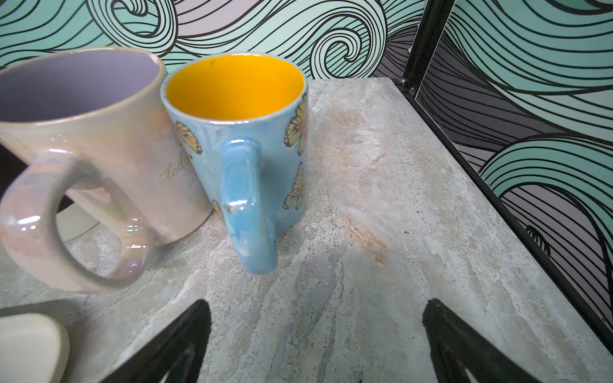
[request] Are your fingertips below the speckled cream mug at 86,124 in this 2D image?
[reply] Yes.
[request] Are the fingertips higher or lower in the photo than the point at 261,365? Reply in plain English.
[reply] In the photo, the fingertips appear higher than the point at 261,365.
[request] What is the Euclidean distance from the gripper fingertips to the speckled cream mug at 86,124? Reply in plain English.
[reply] 13.1 centimeters, roughly.
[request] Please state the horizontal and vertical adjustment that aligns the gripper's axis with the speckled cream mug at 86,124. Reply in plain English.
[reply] It's 10.4 centimeters left and 6.7 centimeters up.
